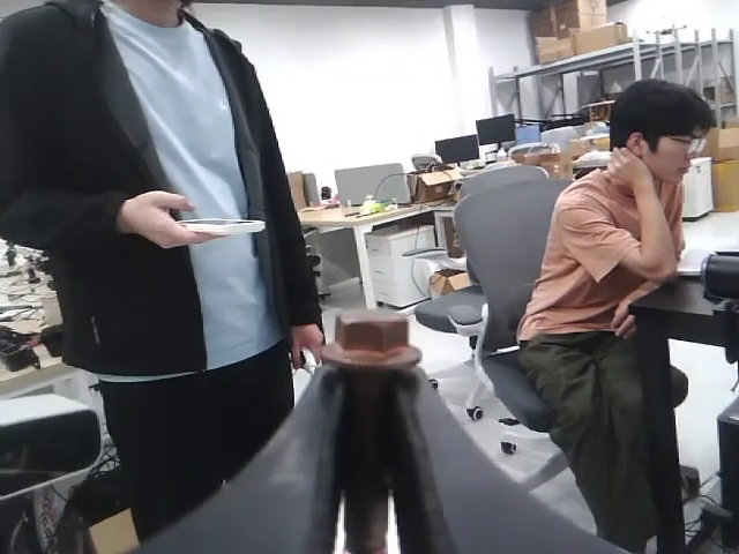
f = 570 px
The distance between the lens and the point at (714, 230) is 397 cm.
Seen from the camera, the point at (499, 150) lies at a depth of 518 cm.
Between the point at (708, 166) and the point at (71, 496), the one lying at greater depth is the point at (708, 166).
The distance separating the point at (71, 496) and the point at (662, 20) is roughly 566 cm.
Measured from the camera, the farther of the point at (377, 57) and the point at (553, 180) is the point at (377, 57).
